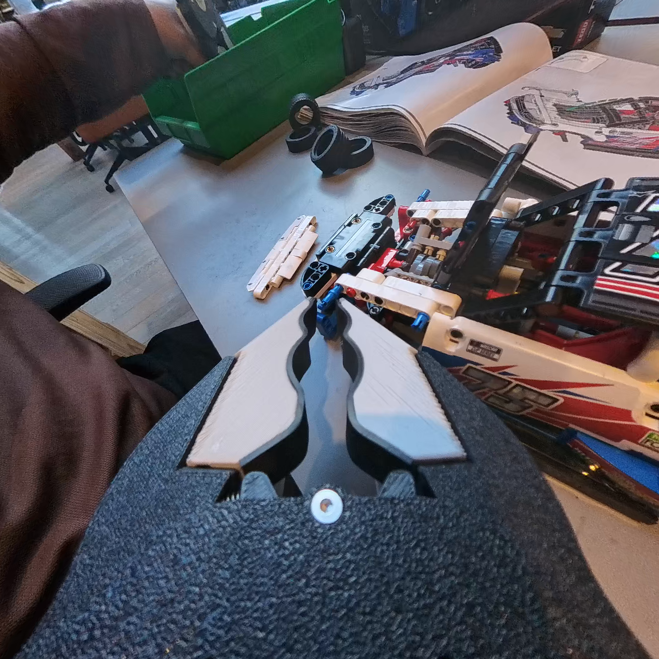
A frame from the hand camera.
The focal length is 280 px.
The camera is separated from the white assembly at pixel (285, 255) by 247 mm.
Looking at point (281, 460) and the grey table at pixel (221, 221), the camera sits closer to point (281, 460).
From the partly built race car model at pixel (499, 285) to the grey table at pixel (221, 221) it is 308 mm.
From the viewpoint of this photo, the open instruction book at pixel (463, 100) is 283 mm away.
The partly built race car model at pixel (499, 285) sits 130 mm from the camera.
